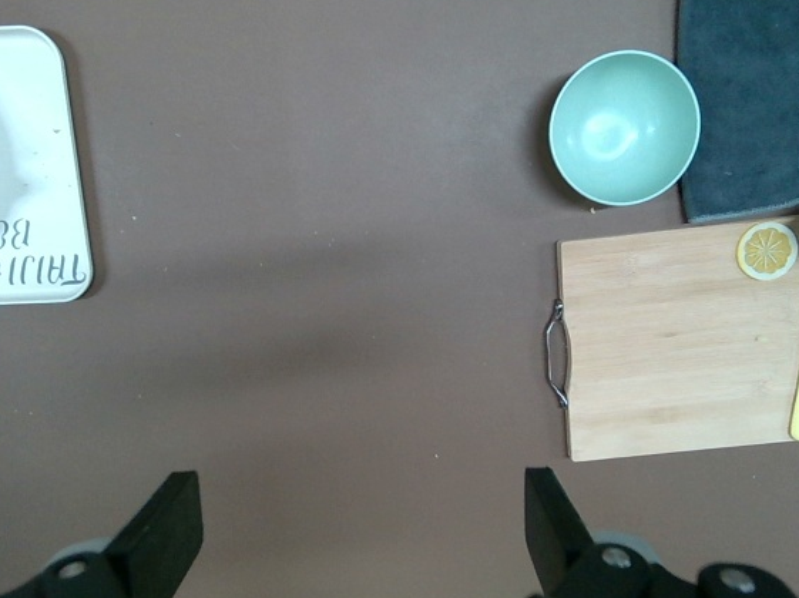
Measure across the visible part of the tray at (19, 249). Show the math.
Real span ≈ 27.0 cm
Edges: (17, 26), (17, 302)
Span in pixels = 302 - 26 = 276 px
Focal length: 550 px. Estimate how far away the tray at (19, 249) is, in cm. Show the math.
Depth = focal length × real span / span in pixels = 550 × 27.0 / 276 = 53.8 cm
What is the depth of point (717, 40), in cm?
51.4
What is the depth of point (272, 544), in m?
0.612
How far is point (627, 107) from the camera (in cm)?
51.3
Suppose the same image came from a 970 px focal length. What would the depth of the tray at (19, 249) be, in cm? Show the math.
Depth = focal length × real span / span in pixels = 970 × 27.0 / 276 = 94.9 cm
